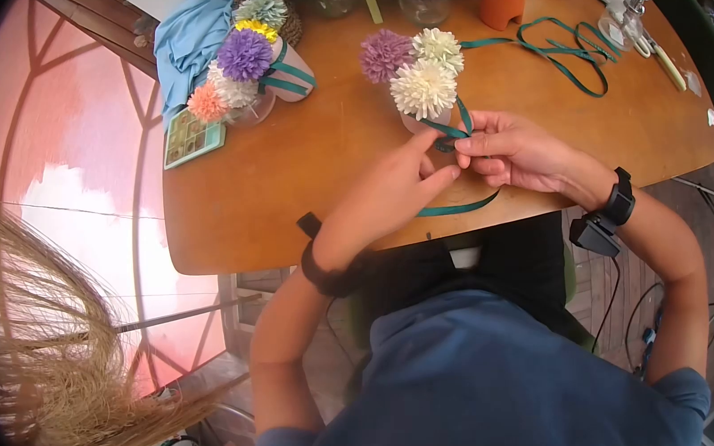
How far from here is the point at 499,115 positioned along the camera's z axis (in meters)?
0.24

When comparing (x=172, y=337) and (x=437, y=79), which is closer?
(x=437, y=79)

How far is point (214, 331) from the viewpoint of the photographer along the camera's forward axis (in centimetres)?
126.0

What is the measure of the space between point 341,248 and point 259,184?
0.22 metres

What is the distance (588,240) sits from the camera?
0.22 m

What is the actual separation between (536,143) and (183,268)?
0.60 metres

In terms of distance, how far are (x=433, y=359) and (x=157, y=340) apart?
115.2 cm

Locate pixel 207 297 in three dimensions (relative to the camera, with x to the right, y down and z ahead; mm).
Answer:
(-812, 393, 1285)

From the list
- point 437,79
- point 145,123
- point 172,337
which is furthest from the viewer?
point 172,337

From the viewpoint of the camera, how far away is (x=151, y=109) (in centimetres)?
85.6

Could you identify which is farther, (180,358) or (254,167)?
(180,358)

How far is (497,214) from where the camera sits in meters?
0.31

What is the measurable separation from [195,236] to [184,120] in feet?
0.80

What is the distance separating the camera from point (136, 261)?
819mm

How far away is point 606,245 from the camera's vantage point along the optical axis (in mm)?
211

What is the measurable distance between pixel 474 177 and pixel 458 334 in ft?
0.67

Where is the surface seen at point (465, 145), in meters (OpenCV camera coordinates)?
(0.105, -0.076, 0.247)

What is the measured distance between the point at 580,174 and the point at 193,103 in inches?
18.98

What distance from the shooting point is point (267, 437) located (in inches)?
8.19

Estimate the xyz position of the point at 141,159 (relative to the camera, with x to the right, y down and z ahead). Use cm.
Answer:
(-88.4, -26.3, 84.6)

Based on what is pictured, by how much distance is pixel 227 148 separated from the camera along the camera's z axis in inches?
17.23

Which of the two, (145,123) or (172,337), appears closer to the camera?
(145,123)

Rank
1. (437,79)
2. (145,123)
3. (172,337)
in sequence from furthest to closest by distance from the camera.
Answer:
(172,337), (145,123), (437,79)
